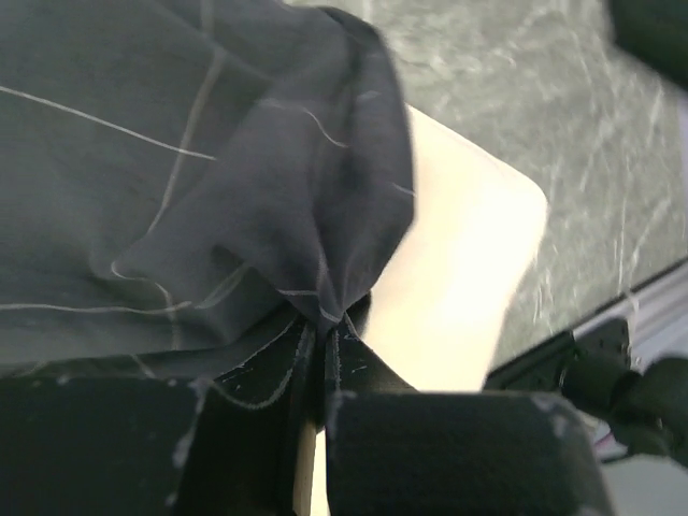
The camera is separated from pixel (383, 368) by 88 mm.
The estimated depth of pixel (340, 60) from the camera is 219 mm.
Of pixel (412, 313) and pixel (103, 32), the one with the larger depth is pixel (412, 313).
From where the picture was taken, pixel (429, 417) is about 32 mm away.
